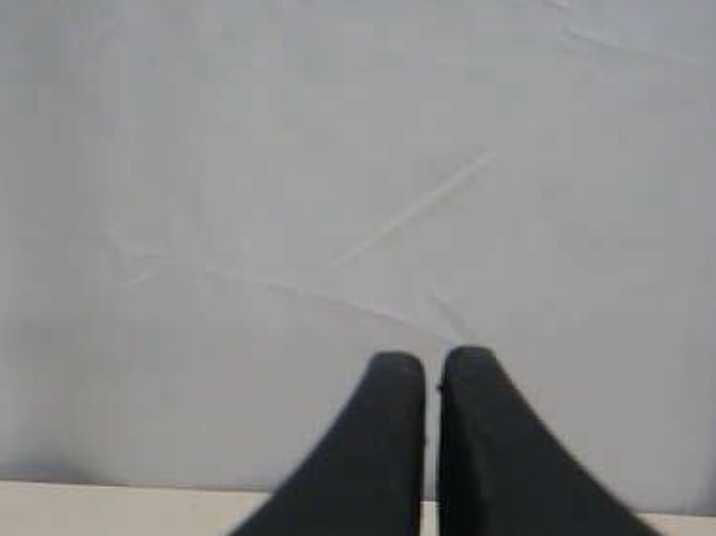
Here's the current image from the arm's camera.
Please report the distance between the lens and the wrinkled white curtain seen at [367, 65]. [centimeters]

The camera is separated from the wrinkled white curtain seen at [367, 65] by 71.3 centimeters.

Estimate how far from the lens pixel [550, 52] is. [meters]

The estimated depth of pixel [550, 52] from the camera is 0.703 meters.

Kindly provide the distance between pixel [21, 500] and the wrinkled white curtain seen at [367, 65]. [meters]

Pixel [21, 500] and the wrinkled white curtain seen at [367, 65] sit about 0.420 meters from each other.

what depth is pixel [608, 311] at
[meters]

The distance between the lens and pixel [608, 311] is 0.745 meters.

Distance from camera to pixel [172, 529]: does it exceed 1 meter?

no

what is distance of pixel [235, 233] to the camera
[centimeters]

Along the camera's viewing axis, pixel [235, 233] is 74.9 centimeters out.

